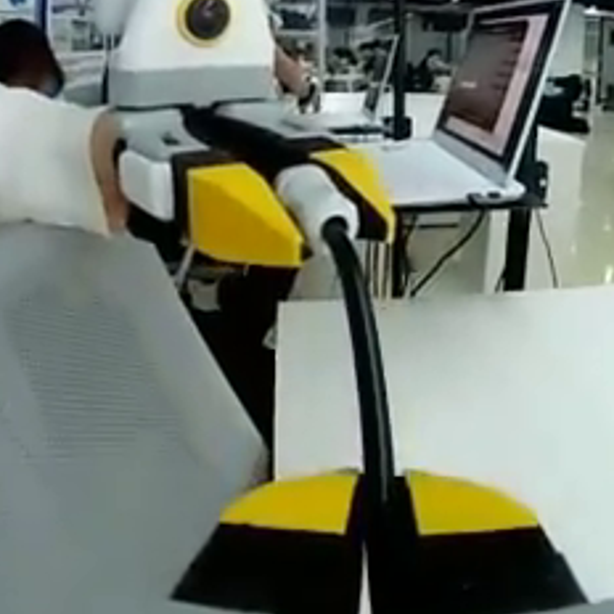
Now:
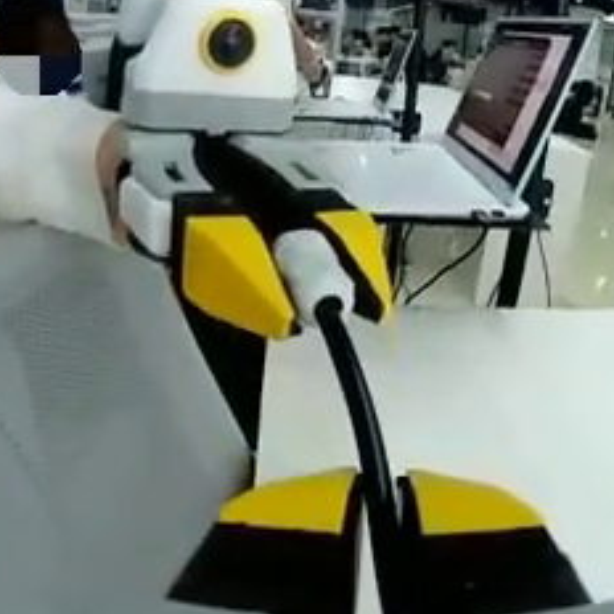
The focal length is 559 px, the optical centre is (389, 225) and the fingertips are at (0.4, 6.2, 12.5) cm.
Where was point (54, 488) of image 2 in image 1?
[59, 484]
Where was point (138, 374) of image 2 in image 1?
[144, 370]
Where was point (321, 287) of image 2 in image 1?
[325, 209]
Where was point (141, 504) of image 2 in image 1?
[150, 499]
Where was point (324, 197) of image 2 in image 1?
[316, 142]
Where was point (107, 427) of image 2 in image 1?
[112, 424]
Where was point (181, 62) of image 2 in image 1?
[161, 40]
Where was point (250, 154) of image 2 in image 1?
[239, 120]
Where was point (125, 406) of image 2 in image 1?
[130, 402]
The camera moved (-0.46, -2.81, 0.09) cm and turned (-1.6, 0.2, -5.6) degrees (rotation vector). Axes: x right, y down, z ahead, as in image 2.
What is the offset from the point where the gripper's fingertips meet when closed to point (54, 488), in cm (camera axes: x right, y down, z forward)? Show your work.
Match in image 1: (59, 484)
Lens distortion: too large to triangulate
Depth ≈ 21.6 cm
Right of the camera ≈ -16.5 cm
Down from the camera ≈ 12.9 cm
Offset = (right, down, depth) - fingertips = (-16.5, 12.9, 21.6) - (0.4, 6.2, 12.5) = (-16.9, 6.7, 9.1) cm
If I closed now, would that point be between the fingertips? no
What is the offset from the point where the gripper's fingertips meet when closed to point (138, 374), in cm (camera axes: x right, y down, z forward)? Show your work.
Match in image 1: (144, 370)
Lens distortion: too large to triangulate
Depth ≈ 32.1 cm
Right of the camera ≈ -15.9 cm
Down from the camera ≈ 9.5 cm
Offset = (right, down, depth) - fingertips = (-15.9, 9.5, 32.1) - (0.4, 6.2, 12.5) = (-16.3, 3.3, 19.6) cm
If I closed now, would that point be between the fingertips? no
